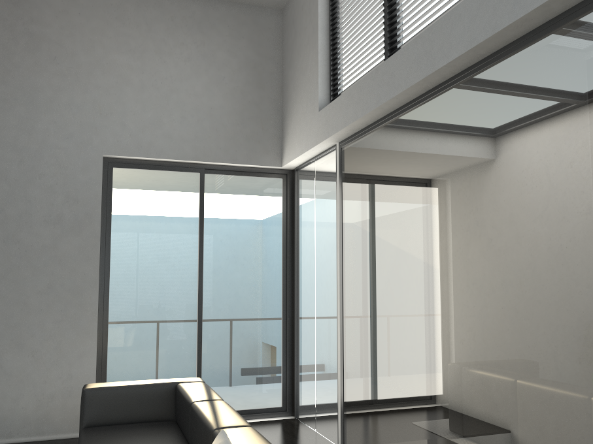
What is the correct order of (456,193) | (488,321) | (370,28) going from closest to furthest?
1. (488,321)
2. (456,193)
3. (370,28)

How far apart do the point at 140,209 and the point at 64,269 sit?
93cm

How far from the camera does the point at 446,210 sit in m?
3.58

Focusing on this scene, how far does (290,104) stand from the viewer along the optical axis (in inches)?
242

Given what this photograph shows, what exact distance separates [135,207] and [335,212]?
2093mm

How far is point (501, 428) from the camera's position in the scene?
301 centimetres

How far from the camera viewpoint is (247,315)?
622 cm

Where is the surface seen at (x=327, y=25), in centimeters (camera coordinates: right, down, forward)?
(29, -185, 545)

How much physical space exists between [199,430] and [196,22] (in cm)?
441

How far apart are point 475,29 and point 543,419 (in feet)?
6.63

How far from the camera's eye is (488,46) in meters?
3.10

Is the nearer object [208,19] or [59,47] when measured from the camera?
[59,47]

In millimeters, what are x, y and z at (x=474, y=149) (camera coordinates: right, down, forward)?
(1027, -416, 3320)

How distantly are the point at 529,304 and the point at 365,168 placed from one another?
2.12m

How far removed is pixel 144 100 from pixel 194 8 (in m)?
1.16

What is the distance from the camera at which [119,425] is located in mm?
4301

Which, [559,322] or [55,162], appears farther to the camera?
[55,162]

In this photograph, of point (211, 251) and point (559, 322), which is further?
point (211, 251)

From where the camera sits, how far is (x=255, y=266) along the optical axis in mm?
6307

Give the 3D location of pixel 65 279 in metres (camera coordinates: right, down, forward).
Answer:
(-2.20, 0.55, 5.57)

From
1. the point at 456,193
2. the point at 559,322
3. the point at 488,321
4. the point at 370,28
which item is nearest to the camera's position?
the point at 559,322

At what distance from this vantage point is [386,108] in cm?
422

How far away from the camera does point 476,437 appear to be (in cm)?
321
